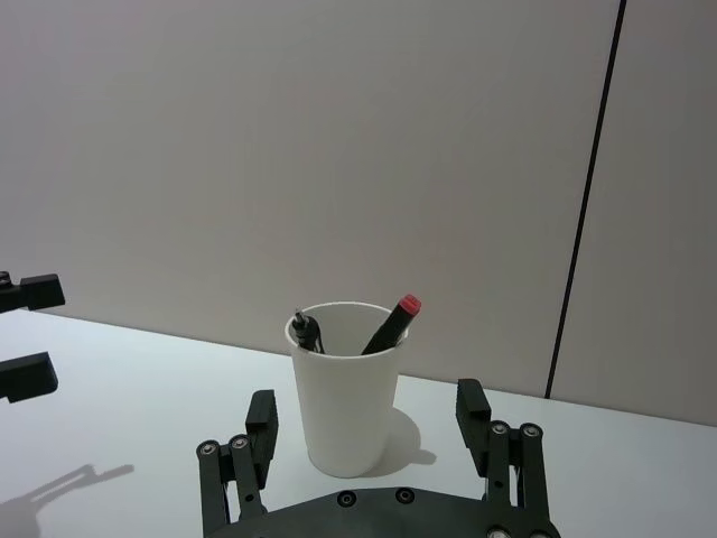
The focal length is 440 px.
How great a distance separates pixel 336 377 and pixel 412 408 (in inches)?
5.83

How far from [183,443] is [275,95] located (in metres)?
0.304

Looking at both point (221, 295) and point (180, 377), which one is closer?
point (180, 377)

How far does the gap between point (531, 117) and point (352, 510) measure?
1.033 ft

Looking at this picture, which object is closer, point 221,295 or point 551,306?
point 551,306

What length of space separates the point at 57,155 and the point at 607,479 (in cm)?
60.7

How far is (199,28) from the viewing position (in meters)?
0.385

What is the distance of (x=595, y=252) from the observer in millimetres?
353

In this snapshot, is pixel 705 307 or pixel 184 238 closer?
pixel 705 307

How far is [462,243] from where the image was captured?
15.10 inches

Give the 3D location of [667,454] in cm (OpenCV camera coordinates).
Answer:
(23.8, 14.1, 33.4)

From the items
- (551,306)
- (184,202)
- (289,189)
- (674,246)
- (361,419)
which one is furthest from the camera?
(184,202)

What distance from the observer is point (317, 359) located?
267 millimetres

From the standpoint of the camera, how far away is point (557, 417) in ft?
1.230

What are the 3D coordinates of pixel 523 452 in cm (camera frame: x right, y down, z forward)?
(5.3, 5.7, 13.7)

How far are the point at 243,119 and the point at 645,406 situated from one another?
1.453 feet

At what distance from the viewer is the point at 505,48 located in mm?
320

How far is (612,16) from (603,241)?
0.524 feet

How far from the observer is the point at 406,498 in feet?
0.357

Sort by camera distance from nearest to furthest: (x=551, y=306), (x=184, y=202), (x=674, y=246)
1. (x=674, y=246)
2. (x=551, y=306)
3. (x=184, y=202)

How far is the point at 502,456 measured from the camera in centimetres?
13.3

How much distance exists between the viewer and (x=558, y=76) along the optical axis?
31.6 cm

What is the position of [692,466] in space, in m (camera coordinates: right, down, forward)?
(0.249, 0.146, 0.324)
